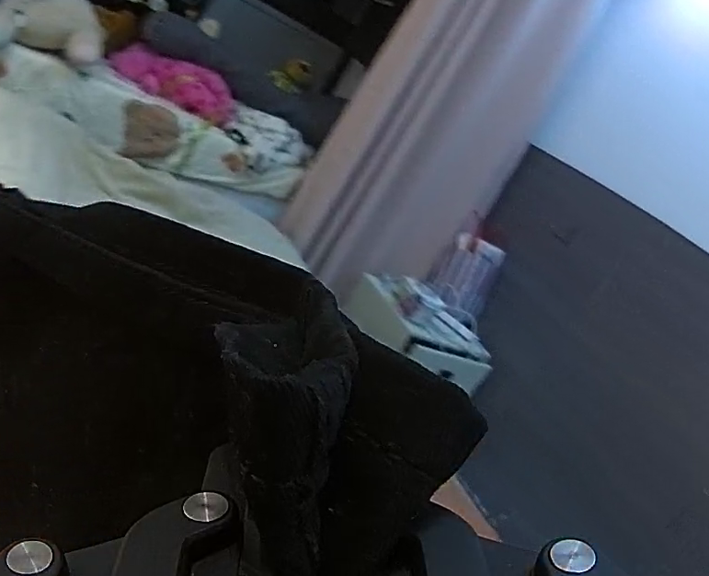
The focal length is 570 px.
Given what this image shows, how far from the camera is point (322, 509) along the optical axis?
8.2 centimetres

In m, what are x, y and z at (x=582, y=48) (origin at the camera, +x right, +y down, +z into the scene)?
(0.880, -0.874, 1.852)

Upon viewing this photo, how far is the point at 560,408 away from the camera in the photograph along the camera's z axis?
165.1 cm

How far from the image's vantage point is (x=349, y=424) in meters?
0.09

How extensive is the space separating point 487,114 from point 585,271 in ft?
1.94

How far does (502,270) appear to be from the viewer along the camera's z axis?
6.362 feet

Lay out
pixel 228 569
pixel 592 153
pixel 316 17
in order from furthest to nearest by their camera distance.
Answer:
1. pixel 316 17
2. pixel 592 153
3. pixel 228 569

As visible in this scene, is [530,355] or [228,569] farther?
[530,355]

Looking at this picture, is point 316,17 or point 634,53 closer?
point 634,53

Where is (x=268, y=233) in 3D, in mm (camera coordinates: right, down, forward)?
(-239, -151, 1538)

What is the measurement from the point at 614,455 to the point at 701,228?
70.4 centimetres

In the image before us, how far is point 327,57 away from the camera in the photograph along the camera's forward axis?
7.782 ft

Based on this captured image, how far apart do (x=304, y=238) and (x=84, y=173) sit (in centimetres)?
72.6

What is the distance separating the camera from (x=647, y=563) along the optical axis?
128.7cm

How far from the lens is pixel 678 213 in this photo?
4.947 ft

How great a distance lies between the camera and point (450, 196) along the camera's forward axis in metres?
1.81

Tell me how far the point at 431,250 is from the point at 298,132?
0.60m

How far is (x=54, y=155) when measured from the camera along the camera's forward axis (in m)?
1.04

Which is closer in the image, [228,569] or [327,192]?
[228,569]

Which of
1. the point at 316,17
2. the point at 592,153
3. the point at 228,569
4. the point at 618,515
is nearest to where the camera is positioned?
the point at 228,569

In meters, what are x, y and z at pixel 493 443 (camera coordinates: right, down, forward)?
(0.467, 0.520, 1.786)

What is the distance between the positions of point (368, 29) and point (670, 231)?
4.914 feet

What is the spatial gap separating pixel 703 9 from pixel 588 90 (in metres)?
0.55
